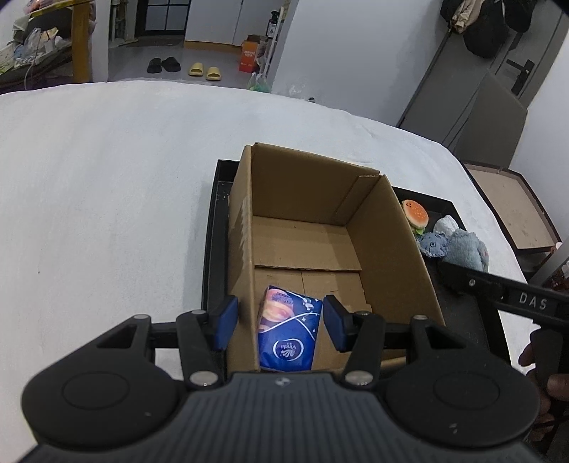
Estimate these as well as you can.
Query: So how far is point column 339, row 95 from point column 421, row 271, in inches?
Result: 61.1 in or so.
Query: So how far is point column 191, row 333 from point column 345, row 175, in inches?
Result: 9.2 in or so.
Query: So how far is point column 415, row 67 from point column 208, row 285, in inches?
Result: 68.9 in or so.
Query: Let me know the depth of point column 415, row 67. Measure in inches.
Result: 49.4 in from the camera.
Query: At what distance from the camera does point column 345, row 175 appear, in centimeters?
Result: Point column 345, row 175 sits about 27.0 cm away.
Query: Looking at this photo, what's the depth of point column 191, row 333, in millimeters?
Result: About 84 mm.
